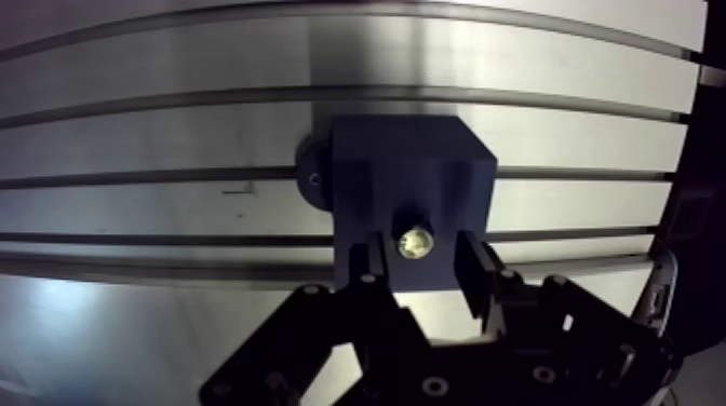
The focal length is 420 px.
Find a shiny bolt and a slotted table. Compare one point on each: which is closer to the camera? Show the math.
Shiny bolt: pixel (414, 242), depth ~ 18.0 cm
Slotted table: pixel (162, 130), depth ~ 23.7 cm
Depths: 18.0 < 23.7
Answer: shiny bolt
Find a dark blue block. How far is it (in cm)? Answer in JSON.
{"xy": [411, 173], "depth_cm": 17.5}
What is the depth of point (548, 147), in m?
0.248
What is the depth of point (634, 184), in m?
0.263
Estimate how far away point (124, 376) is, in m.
0.334
